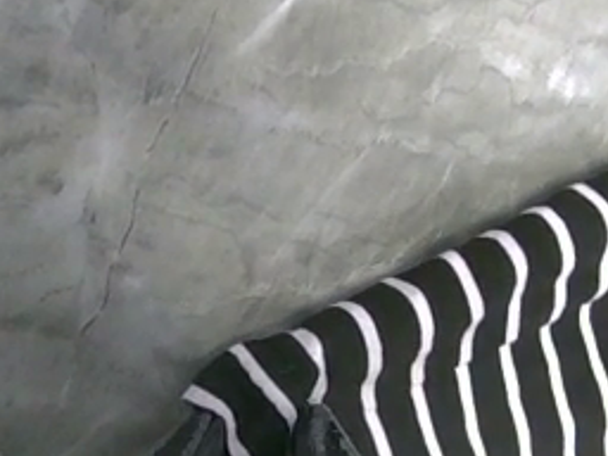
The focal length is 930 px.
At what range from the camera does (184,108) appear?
12.8 centimetres

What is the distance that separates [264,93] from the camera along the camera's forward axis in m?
0.133

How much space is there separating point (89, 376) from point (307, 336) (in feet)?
0.115

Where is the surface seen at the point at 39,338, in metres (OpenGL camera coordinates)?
(-0.037, -0.016, -0.130)

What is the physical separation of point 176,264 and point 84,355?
1.9cm

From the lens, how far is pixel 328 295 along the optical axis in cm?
15.2

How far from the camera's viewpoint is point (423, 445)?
0.552 feet

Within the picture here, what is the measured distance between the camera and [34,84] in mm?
117

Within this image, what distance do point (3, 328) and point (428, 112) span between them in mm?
72

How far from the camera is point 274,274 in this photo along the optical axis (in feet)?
0.478

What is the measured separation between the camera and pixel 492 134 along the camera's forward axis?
15.7cm

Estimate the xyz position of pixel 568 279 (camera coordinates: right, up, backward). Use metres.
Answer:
(0.048, -0.009, -0.168)

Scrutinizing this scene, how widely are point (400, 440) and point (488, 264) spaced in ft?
0.116

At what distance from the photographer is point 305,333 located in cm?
14.9

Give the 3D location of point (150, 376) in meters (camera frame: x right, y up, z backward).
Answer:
(-0.024, -0.023, -0.141)

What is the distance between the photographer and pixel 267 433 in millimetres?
145

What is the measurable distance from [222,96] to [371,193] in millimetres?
32

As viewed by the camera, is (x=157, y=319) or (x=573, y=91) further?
(x=573, y=91)

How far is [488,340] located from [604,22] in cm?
5.8
